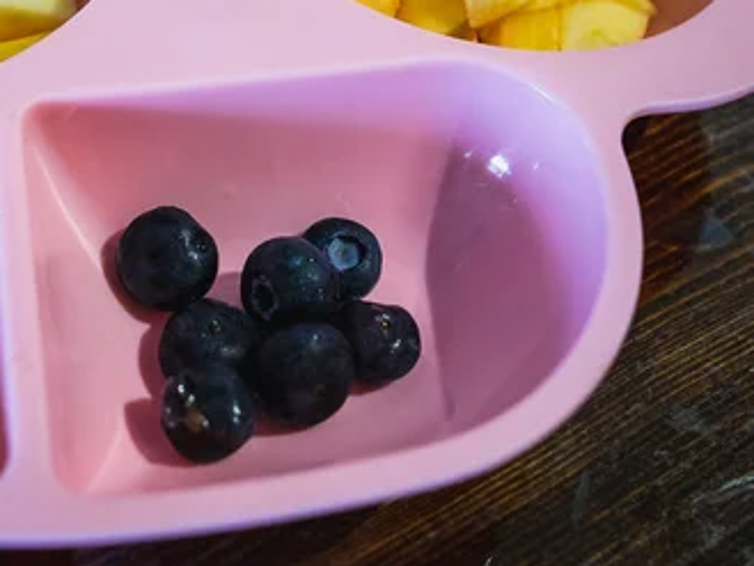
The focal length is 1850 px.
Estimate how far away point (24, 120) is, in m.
0.302
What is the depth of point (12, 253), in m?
0.288
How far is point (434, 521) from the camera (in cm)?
28.5
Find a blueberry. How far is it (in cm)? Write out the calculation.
Location: (166, 260)
Edge pixels: (152, 209), (182, 305)
Size in pixels = sqrt((182 - 152)^2 + (305 - 209)^2) = 101 px
Actual size: about 1.6 cm
Depth = focal length * actual size / size in pixels = 1850 * 1.6 / 101 = 29.3 cm
